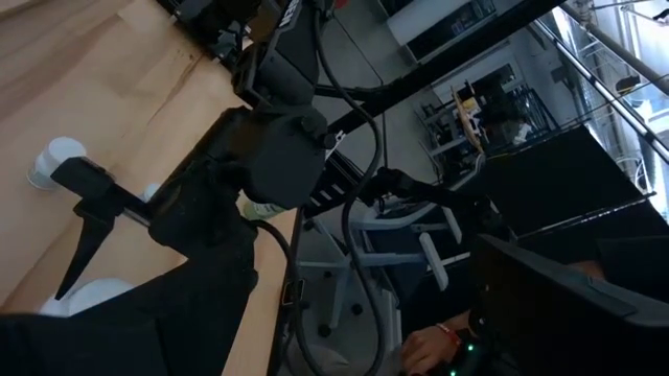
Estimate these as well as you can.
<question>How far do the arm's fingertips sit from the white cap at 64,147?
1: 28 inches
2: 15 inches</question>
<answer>2</answer>
